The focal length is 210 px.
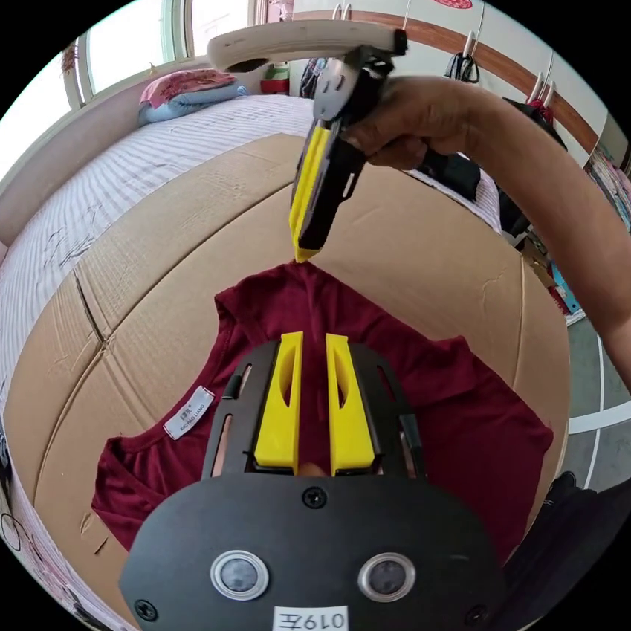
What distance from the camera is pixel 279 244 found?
36.1 centimetres

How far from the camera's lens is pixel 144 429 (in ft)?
0.672

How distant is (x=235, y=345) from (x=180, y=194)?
1.515ft

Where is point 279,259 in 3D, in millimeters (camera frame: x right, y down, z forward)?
(-61, -95, 346)

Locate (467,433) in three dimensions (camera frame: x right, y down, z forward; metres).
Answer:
(0.230, 0.168, 0.230)

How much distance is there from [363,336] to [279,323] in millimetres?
116

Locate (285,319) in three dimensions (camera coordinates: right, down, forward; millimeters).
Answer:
(-42, 5, 288)

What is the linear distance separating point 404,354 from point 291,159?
2.000ft

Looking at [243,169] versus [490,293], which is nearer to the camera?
[490,293]

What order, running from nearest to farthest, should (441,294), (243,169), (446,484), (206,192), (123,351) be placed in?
1. (446,484)
2. (123,351)
3. (441,294)
4. (206,192)
5. (243,169)

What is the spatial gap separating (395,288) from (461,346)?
0.470 feet

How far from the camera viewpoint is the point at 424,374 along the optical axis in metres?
0.258

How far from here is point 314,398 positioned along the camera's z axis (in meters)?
0.242

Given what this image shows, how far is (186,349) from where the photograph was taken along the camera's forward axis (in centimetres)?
26.4

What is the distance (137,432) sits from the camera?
7.88 inches

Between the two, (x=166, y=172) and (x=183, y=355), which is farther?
(x=166, y=172)

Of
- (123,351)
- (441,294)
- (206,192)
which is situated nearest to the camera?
(123,351)

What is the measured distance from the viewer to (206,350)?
0.872 ft

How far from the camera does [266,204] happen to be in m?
0.416

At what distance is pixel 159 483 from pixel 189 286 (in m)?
0.305

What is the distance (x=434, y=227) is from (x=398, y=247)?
0.491ft

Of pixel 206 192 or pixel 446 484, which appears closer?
pixel 446 484

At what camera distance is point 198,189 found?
1.437ft
